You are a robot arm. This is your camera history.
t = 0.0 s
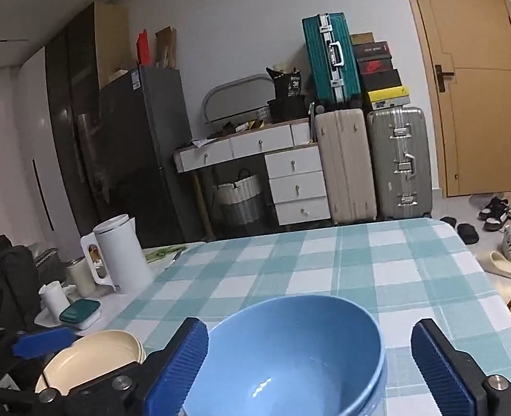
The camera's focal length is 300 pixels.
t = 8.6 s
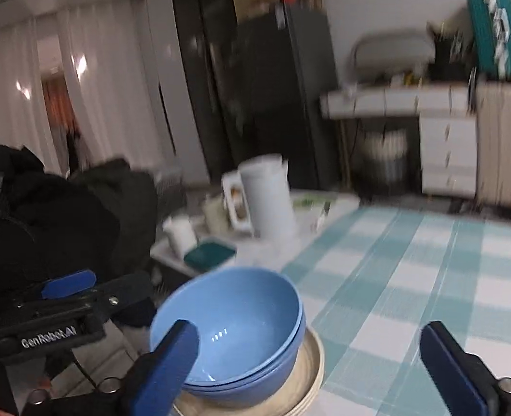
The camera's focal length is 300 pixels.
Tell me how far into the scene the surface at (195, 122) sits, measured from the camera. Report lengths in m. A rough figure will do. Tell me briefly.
2.82 m, roughly.
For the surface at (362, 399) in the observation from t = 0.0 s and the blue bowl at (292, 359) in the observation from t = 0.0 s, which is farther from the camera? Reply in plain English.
The blue bowl at (292, 359) in the observation from t = 0.0 s, by depth.
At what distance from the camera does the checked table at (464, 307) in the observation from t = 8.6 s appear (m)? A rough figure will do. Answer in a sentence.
I'd estimate 0.33 m.
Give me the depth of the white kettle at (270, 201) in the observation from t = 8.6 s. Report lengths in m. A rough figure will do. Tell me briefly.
Looks like 0.82 m.
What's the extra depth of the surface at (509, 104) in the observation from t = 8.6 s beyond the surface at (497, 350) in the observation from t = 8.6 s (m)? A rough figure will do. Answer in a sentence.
It's 0.80 m deeper.
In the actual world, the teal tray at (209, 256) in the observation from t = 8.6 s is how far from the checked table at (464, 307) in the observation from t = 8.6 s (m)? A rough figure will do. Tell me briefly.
Close to 0.62 m.
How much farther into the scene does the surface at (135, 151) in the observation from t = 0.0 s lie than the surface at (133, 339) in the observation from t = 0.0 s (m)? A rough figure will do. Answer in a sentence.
The surface at (135, 151) in the observation from t = 0.0 s sits 1.71 m further back.
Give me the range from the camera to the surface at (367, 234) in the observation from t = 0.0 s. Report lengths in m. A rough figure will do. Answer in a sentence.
That's 0.63 m.
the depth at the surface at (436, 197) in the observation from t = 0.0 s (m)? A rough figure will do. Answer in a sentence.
Its depth is about 2.00 m.
